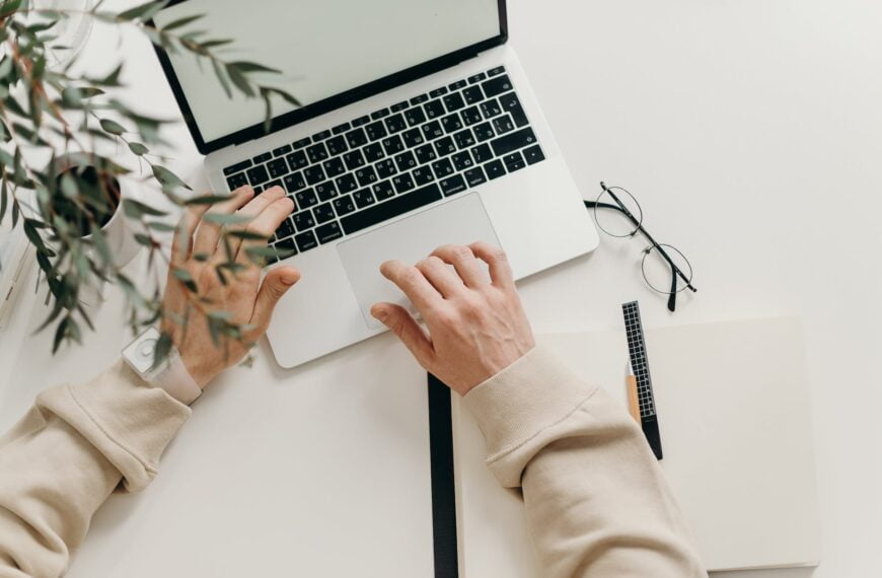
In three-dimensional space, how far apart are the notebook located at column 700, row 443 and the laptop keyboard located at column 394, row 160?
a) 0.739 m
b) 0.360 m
b

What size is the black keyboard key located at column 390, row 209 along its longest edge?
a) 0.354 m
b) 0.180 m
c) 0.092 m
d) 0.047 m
c

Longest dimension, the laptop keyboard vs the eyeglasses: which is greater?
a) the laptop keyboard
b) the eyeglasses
a

